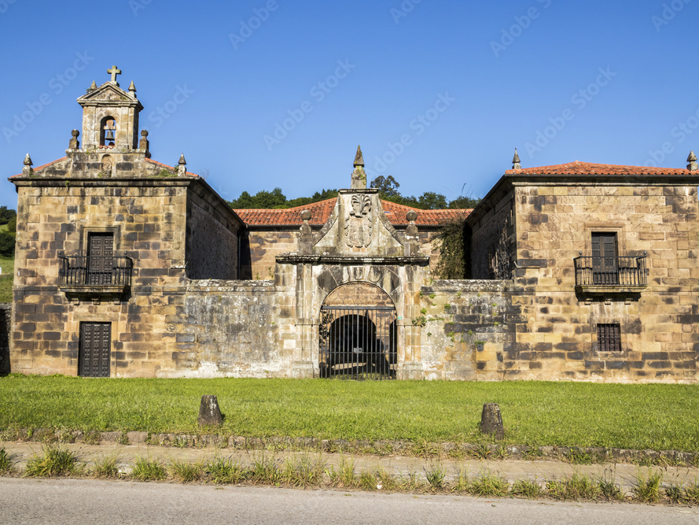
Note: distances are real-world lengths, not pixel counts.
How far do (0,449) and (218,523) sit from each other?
13.3 ft

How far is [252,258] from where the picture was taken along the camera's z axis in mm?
24296

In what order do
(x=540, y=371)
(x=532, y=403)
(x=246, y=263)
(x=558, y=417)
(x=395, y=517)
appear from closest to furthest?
(x=395, y=517)
(x=558, y=417)
(x=532, y=403)
(x=540, y=371)
(x=246, y=263)

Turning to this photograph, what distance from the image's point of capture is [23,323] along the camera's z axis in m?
16.9

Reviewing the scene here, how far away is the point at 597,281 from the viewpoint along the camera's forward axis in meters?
16.6

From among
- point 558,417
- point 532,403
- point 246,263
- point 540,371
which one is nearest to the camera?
point 558,417

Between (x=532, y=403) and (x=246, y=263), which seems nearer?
(x=532, y=403)

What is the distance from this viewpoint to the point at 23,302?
16948 millimetres

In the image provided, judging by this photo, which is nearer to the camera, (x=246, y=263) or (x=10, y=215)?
(x=246, y=263)

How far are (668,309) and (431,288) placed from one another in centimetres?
760

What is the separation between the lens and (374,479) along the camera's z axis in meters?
6.05

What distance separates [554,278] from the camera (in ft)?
54.8

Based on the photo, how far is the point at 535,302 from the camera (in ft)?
54.3

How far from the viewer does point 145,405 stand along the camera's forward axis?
9.81 metres

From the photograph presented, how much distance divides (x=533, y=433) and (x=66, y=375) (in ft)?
48.0

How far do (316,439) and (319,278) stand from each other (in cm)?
934

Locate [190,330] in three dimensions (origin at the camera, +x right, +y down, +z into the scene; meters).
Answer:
(-5.03, 2.17, 16.63)

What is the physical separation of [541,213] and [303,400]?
10450mm

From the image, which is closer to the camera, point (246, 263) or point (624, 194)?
point (624, 194)

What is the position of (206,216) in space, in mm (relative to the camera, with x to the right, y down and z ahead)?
(-5313, -1722, 19475)

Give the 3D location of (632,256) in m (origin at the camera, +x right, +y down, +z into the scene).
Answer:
(8.98, -0.20, 16.51)

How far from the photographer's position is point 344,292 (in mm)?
23488

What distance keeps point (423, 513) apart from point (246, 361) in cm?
1176
